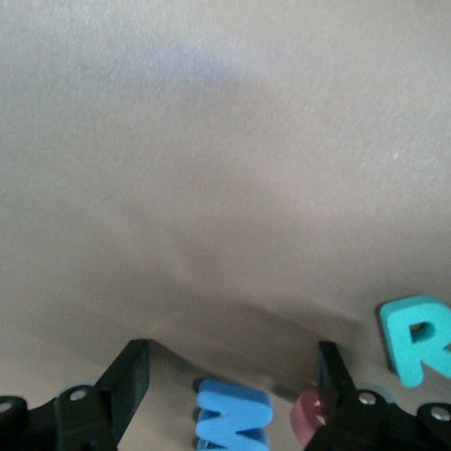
Q: What planar move lines the claw up with the blue letter near (424, 345), no forward motion?
A. left by 7.4 cm; up by 2.1 cm B. right by 7.4 cm; down by 2.1 cm C. left by 7.4 cm; down by 2.1 cm D. right by 7.4 cm; up by 2.1 cm
A: D
